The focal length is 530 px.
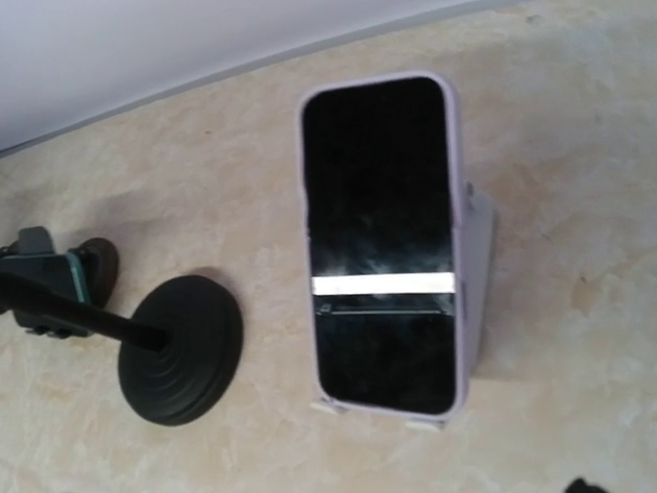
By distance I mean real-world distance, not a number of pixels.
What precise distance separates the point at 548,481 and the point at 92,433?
0.336 meters

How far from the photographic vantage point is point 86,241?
49.7 cm

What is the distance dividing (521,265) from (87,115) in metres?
0.614

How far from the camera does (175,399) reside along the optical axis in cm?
34.2

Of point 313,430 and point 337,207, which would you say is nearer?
point 337,207

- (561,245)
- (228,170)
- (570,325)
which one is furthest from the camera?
(228,170)

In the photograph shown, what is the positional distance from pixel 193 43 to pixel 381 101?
37.5 centimetres

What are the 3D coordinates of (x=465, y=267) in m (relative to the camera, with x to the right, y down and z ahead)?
(0.057, 0.009, 0.218)

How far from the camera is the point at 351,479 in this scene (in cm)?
28.0

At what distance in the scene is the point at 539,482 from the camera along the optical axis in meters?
0.235

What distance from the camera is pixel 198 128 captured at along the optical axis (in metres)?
0.497

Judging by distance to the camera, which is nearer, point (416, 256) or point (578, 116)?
point (416, 256)

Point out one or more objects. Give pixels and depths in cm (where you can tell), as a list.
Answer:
- lilac-cased phone (381,242): 22.9 cm
- white stand (475,279)

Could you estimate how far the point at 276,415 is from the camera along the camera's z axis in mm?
321

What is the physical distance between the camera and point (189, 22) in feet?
1.630

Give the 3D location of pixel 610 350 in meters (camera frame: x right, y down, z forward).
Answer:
(0.141, 0.052, 0.245)

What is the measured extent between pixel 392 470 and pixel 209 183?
0.286 m

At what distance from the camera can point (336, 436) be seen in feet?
0.972
